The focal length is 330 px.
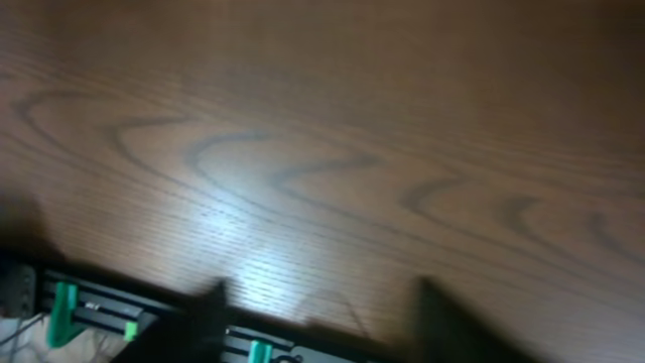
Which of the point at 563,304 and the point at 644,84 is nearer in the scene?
the point at 644,84

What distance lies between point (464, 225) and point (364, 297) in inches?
5.07

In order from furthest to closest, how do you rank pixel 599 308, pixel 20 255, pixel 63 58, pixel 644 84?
pixel 20 255 → pixel 63 58 → pixel 599 308 → pixel 644 84

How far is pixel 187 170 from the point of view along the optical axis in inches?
13.94

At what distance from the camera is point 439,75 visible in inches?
12.26

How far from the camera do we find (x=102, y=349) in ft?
1.28

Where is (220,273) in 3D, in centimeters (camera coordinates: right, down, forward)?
(-11.1, 10.6, 36.7)

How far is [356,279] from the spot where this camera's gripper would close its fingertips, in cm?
26.7

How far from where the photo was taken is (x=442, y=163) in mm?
323

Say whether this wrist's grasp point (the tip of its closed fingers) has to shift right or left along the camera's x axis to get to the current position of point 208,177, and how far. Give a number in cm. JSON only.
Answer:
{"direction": "left", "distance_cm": 12.0}

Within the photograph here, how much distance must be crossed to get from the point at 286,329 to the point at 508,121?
0.32 metres

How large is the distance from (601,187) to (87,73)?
537 millimetres

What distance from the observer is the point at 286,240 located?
1.154ft

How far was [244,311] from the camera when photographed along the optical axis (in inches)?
14.58

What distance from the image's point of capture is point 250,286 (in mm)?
365

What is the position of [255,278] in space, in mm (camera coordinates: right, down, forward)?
(-71, 110, 363)

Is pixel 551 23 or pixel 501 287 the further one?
pixel 501 287

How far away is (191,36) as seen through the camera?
33.3 centimetres

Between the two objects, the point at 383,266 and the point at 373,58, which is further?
the point at 383,266

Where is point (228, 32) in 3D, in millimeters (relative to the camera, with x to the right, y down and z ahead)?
(-92, -148, 329)

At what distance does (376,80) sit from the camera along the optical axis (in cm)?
31.9

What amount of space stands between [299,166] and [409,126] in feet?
0.38

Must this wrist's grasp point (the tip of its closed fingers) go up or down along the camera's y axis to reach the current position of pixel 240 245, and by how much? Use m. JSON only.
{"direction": "down", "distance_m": 0.037}

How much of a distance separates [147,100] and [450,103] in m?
0.31

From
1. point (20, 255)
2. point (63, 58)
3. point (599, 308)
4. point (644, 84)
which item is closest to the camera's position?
point (644, 84)

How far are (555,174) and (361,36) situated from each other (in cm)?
23.0

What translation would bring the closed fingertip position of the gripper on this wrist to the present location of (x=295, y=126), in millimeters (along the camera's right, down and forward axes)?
(-24, -89, 239)
